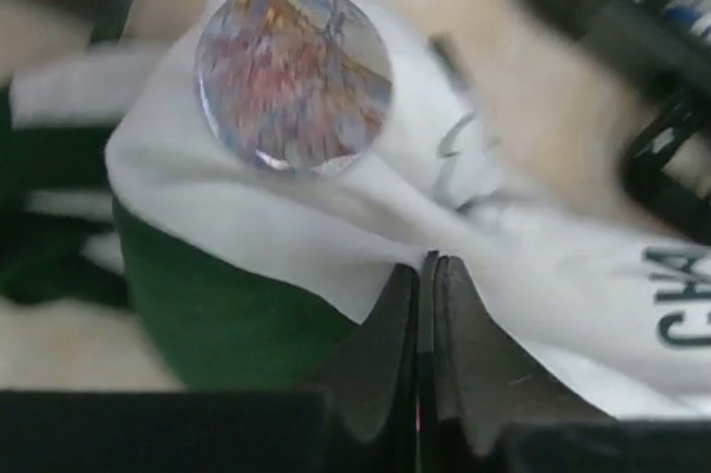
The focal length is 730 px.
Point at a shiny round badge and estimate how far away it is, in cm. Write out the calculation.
Location: (293, 62)
Endpoints: (198, 78), (390, 78)
Apparent span = 390 - 198 = 192 px
Physical span ≈ 5.6 cm
Distance from the camera = focal length · physical span / apparent span = 730 · 5.6 / 192 = 21.3 cm
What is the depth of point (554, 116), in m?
0.37
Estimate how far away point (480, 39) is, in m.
0.36
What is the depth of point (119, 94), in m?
0.25
